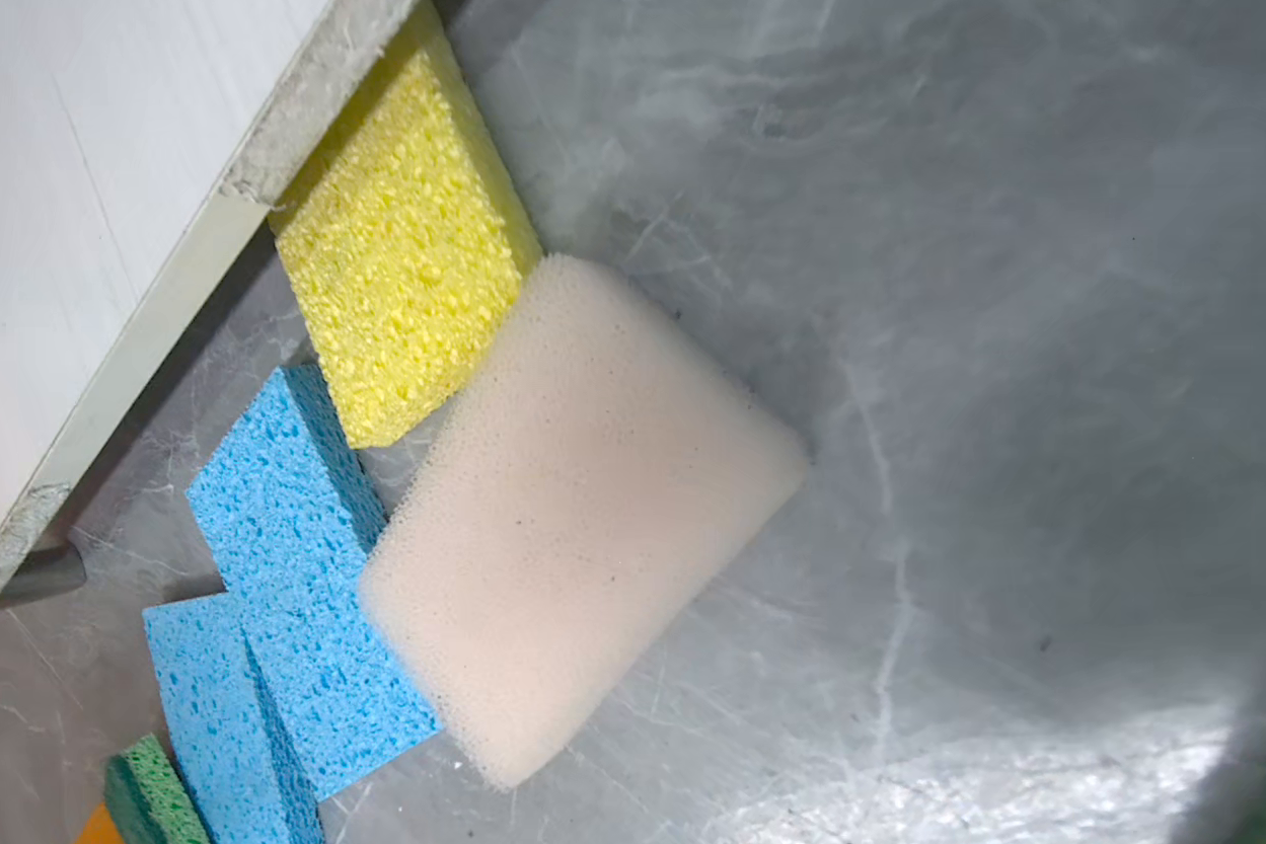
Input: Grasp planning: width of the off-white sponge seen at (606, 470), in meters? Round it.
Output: 0.07 meters
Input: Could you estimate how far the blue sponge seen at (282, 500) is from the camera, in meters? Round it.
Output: 0.23 meters
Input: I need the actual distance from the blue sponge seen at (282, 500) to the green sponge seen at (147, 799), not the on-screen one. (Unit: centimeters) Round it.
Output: 15 centimeters
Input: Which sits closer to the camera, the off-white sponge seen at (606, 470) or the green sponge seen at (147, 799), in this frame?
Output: the off-white sponge
